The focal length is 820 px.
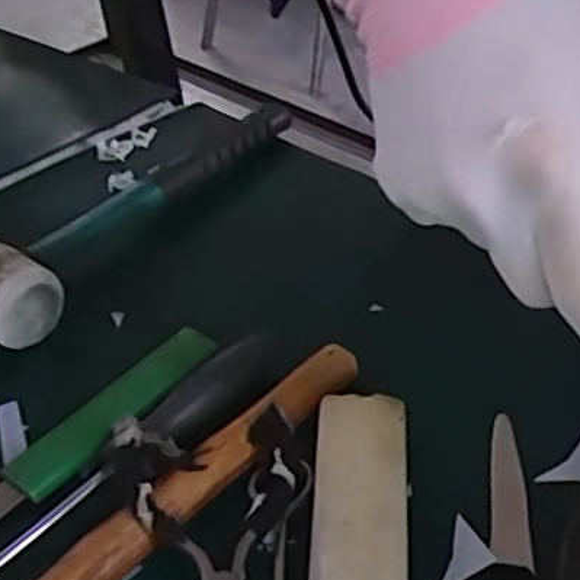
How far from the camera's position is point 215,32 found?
232.2cm

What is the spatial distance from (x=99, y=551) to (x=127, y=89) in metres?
0.80

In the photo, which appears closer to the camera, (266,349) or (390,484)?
(390,484)

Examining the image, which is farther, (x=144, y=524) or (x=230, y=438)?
(x=230, y=438)

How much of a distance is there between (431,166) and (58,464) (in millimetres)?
233

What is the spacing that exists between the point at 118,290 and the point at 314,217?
166 millimetres

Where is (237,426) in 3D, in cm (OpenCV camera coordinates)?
(-2.3, 6.1, 37.1)

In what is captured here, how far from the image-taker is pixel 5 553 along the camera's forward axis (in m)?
0.34

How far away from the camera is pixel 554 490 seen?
0.35 metres

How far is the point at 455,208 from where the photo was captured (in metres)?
0.23

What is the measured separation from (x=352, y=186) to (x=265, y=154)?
0.07m

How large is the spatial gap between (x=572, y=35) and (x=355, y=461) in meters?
0.19

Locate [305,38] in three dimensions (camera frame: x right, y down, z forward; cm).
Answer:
(4.7, -70.0, 233.1)

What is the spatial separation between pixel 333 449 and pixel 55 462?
12.7cm

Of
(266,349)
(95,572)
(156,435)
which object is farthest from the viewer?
(266,349)

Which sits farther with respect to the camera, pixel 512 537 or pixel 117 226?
pixel 117 226

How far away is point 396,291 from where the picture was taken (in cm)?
47.5

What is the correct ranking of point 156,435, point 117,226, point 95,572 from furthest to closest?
point 117,226 → point 156,435 → point 95,572

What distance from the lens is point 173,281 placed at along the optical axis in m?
0.55

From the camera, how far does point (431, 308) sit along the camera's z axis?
48.6 centimetres

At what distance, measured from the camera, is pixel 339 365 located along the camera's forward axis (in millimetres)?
407

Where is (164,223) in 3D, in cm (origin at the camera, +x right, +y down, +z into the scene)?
(-8.0, -4.3, 53.9)

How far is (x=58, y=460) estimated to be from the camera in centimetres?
37.8
